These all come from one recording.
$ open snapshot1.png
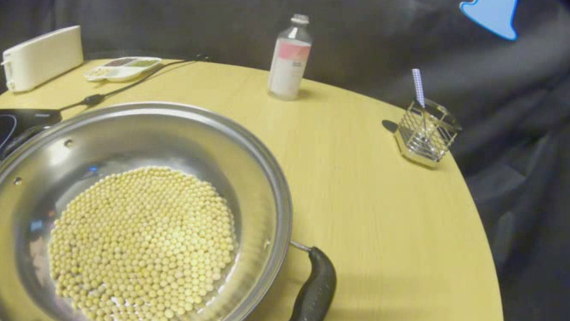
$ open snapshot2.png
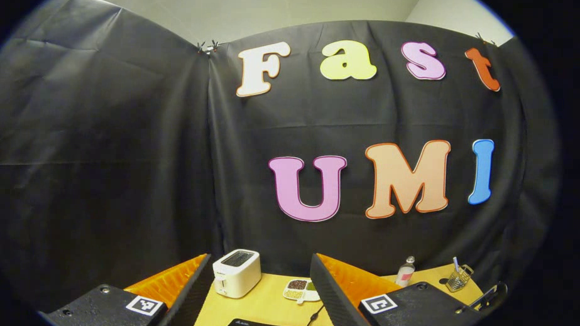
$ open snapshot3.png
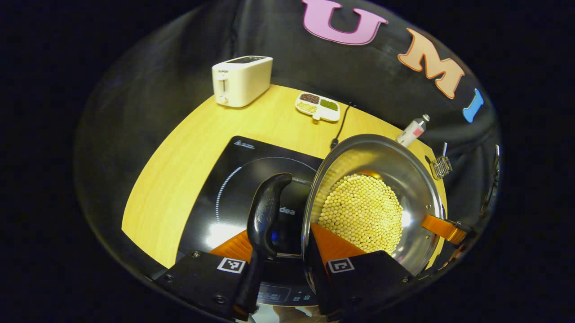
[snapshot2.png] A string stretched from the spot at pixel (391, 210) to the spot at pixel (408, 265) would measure 27 cm.
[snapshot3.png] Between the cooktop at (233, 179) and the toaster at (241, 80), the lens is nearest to the cooktop.
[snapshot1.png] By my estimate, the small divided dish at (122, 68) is 55 cm from the camera.
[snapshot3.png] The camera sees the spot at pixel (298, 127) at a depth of 40 cm.
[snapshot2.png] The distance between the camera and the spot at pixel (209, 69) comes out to 109 cm.
